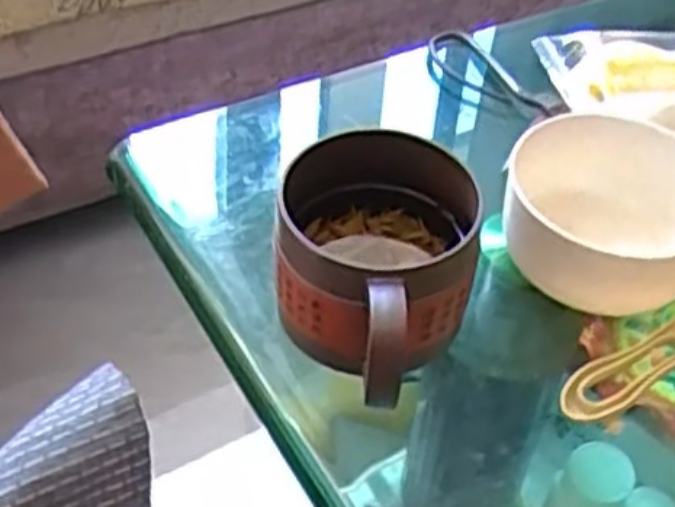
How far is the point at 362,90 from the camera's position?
659 millimetres

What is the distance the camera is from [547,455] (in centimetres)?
69.2

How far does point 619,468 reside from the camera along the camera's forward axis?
2.108 feet

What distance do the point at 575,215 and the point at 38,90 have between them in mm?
566

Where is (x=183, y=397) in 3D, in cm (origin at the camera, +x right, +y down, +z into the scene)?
(-16.5, 15.5, 102.8)

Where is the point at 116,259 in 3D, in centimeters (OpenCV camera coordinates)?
(-24.6, 0.6, 106.8)

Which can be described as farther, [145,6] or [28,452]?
[145,6]

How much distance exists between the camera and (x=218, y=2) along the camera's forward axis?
952 mm

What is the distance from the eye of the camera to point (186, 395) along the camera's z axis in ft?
3.372

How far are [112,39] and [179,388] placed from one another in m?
0.371

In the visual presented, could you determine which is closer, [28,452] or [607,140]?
[28,452]

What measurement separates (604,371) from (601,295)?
3.8cm

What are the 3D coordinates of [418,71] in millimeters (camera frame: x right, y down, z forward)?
(57, -128, 666)

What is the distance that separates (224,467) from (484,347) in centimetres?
45.7

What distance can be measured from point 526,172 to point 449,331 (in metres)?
0.133

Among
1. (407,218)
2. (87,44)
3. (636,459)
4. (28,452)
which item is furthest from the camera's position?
(87,44)

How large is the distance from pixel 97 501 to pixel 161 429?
620mm

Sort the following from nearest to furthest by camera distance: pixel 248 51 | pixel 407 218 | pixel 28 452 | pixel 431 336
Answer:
pixel 28 452 < pixel 431 336 < pixel 407 218 < pixel 248 51

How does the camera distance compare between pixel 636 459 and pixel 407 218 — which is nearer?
pixel 407 218

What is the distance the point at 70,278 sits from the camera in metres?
1.050

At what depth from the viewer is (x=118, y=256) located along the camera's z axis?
107.0 centimetres

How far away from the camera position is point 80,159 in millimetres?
1049

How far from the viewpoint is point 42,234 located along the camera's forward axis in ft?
3.458
